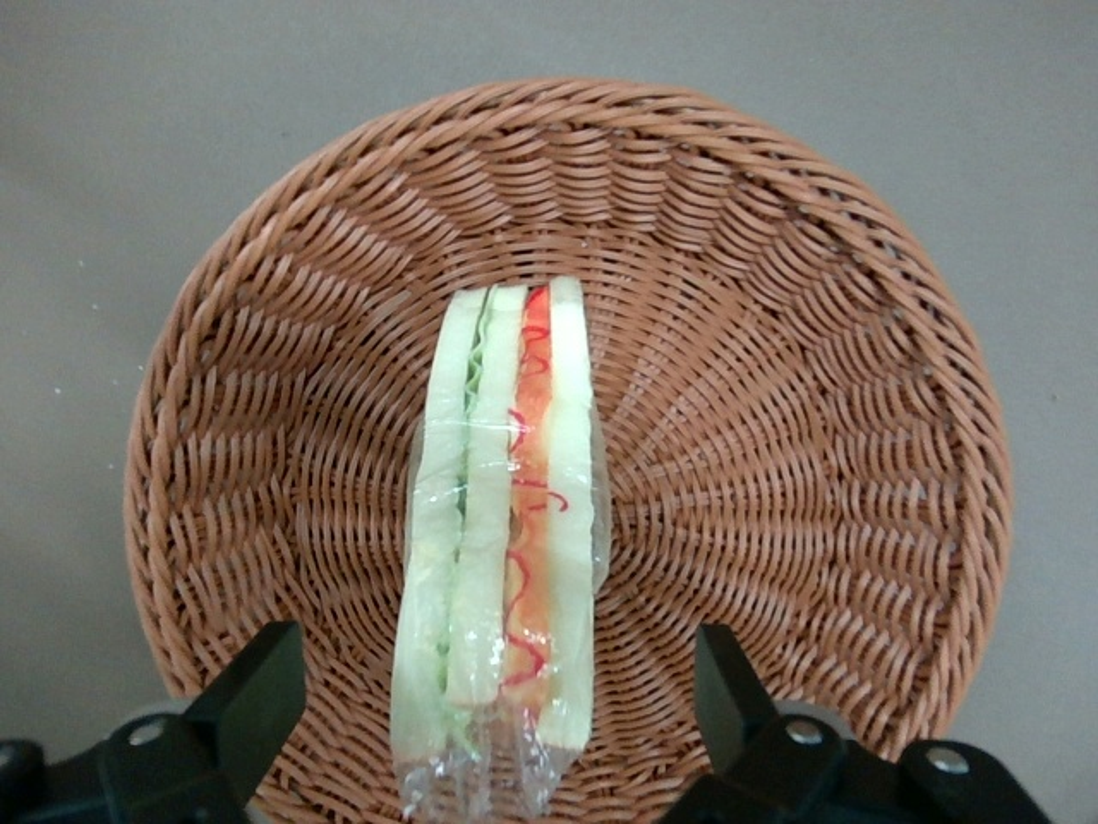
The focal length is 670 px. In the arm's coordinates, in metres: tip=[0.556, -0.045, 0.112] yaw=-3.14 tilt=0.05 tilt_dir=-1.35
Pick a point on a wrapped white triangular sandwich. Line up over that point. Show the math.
Wrapped white triangular sandwich: pixel (501, 550)
Where the gripper would land: (504, 634)
Error right in the image ≈ -0.001 m
Error up in the image ≈ 0.019 m
Image right, in the arm's axes = (cos(yaw), sin(yaw)) = (cos(-3.14), sin(-3.14)) = (-1.000, -0.002)
Image up, in the arm's axes = (-sin(yaw), cos(yaw)) = (0.002, -1.000)
Move = error right × image right + error up × image up = -0.001 × (-1.000, -0.002) + 0.019 × (0.002, -1.000) = (0.001, -0.019) m
New position = tip + move = (0.556, -0.045) + (0.001, -0.019) = (0.557, -0.064) m
Length of the move = √(0.001² + (-0.019)²) = 0.019 m
Lined up before the move (within 0.02 m)? 0.019 < 0.02, so yes
